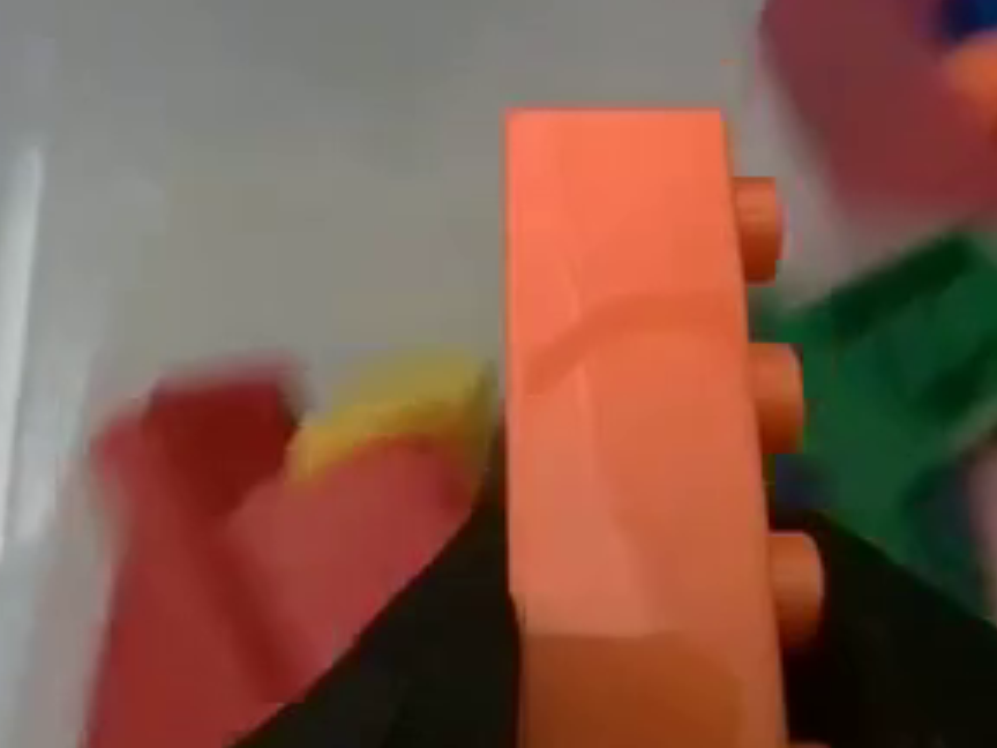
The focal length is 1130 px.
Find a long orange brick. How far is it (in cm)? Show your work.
Location: (621, 393)
Edges: (506, 528), (766, 520)
Apparent span = √((766 - 506)² + (528 - 520)²) = 260 px
Physical span ≈ 2.0 cm
Distance from the camera = focal length × physical span / apparent span = 1130 × 2.0 / 260 = 8.7 cm
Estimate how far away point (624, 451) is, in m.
0.088
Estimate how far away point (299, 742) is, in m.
0.063
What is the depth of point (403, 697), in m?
0.068
